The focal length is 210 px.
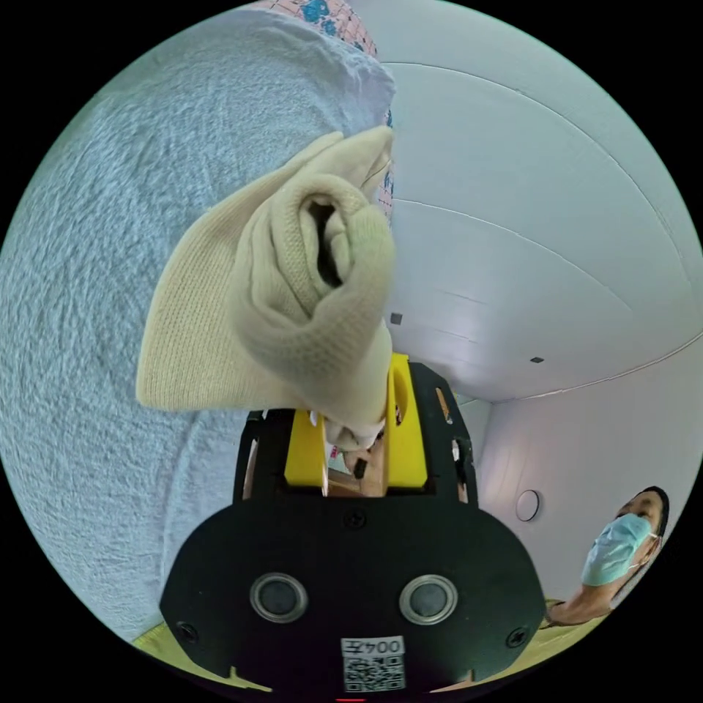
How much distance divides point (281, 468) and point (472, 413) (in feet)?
14.538

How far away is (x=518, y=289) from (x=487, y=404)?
3382mm

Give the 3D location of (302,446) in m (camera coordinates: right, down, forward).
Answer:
(-0.019, 0.032, 0.071)

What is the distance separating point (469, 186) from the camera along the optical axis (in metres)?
0.582

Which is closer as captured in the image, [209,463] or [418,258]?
[209,463]

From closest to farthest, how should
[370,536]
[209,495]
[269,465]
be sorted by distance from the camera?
[370,536] < [269,465] < [209,495]

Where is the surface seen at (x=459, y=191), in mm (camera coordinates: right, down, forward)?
(434, -681, 622)

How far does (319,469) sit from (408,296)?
1.546 meters

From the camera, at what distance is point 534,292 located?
0.931 m

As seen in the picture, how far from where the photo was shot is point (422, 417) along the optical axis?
0.080 meters

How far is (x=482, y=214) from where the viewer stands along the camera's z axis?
0.674 meters

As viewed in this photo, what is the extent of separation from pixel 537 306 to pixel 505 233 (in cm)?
63.2

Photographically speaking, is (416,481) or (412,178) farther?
(412,178)

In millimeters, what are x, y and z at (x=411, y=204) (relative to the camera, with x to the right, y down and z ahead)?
(262, -688, 765)

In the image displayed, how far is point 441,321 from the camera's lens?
1.632 m

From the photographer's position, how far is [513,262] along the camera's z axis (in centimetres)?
82.6

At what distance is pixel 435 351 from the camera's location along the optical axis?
2272 mm

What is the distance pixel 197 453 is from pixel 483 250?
1.244 metres

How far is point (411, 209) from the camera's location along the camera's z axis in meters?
0.789

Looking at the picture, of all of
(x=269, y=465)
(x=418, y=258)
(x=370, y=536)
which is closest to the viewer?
(x=370, y=536)

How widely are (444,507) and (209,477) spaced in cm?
22.5

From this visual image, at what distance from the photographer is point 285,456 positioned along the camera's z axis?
0.219 ft

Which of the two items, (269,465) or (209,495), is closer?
(269,465)
